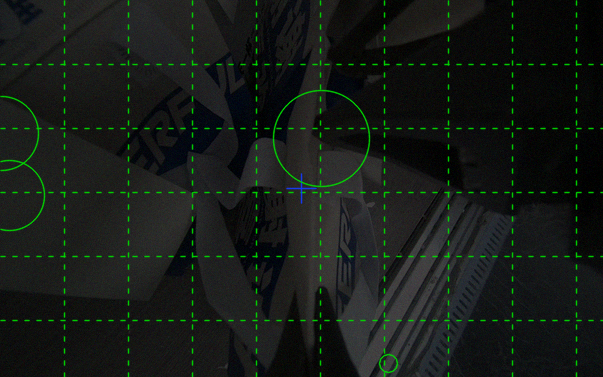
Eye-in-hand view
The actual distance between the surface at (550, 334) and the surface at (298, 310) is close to 0.514 m.
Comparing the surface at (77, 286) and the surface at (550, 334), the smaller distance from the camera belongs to the surface at (77, 286).
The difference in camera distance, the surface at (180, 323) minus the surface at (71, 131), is 0.146 m.
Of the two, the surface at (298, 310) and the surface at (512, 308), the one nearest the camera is the surface at (298, 310).
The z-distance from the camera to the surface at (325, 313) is 0.076 m.
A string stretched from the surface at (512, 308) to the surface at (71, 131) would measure 0.564 m.
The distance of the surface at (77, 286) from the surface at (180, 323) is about 0.200 m.
